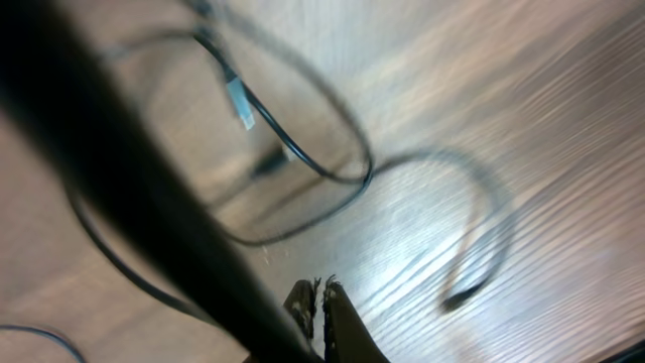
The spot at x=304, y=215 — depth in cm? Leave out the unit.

29.7

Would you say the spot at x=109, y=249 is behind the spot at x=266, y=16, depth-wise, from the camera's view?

Yes

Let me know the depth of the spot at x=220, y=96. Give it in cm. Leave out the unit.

27.4

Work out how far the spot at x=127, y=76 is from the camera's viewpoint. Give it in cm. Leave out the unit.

27.0

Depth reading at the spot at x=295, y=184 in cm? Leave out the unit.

29.1

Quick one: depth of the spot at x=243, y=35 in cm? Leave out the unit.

26.4

